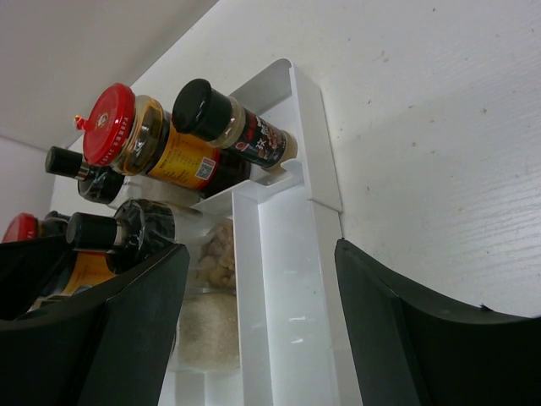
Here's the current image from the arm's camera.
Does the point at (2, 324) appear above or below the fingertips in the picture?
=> Below
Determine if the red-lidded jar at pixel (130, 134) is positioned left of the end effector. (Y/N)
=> Y
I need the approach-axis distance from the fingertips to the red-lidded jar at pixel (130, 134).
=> Approx. 4.4 in
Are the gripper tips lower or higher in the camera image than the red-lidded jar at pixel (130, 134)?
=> Lower
